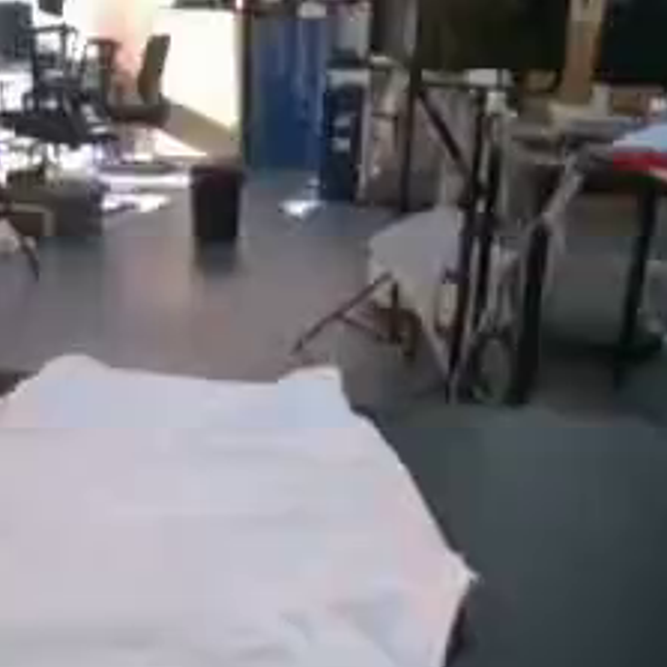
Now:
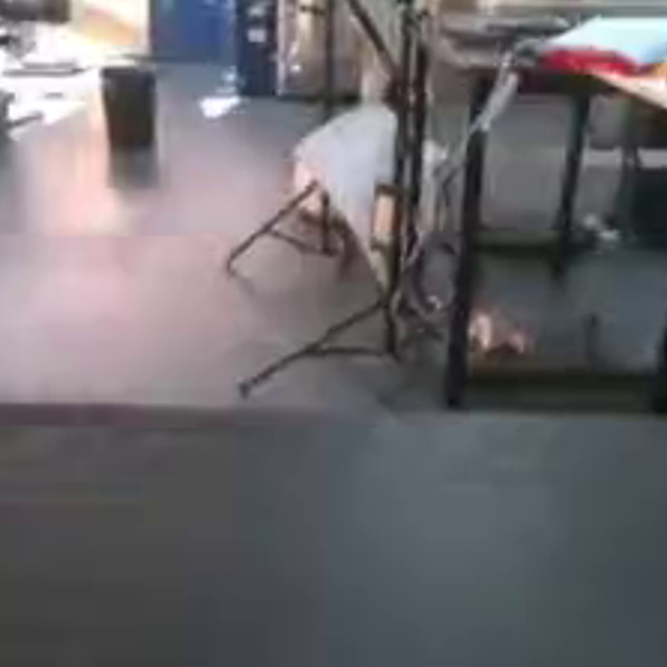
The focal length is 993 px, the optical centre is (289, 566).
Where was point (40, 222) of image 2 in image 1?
[124, 300]
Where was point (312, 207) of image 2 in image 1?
[383, 298]
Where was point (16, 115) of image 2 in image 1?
[109, 205]
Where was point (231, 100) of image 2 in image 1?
[312, 202]
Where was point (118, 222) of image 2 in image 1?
[197, 303]
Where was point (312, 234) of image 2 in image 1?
[381, 323]
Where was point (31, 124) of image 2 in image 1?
[122, 214]
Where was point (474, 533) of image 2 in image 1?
[478, 487]
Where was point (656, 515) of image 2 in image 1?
[646, 485]
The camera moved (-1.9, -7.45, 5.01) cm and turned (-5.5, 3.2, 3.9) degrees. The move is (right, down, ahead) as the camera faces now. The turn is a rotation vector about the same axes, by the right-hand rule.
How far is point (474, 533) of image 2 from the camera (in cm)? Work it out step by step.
Match in image 1: (478, 487)
Lens distortion: small
Corrected for the turn = (478, 487) rotated by (5.5, -3.2, -3.9) degrees = (414, 380)
Parallax in y = 380 - 533 = -153 px
Pixels from centre = 380 - 566 = -186 px
Depth = (focal length · move down - pixels from centre · move ahead) / parallax = (993 · (-7.45) - (-186) · 5.01) / (-153) = (-7397.85 - (-931.86)) / (-153) = -6465.99 / (-153) = 42.3 cm
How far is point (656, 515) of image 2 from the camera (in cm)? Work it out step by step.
Match in image 1: (646, 485)
Lens distortion: small
Corrected for the turn = (646, 485) rotated by (5.5, -3.2, -3.9) degrees = (579, 368)
Parallax in y = 368 - 515 = -147 px
Pixels from centre = 368 - 566 = -198 px
Depth = (focal length · move down - pixels from centre · move ahead) / parallax = (993 · (-7.45) - (-198) · 5.01) / (-147) = (-7397.85 - (-991.98)) / (-147) = -6405.87 / (-147) = 43.6 cm
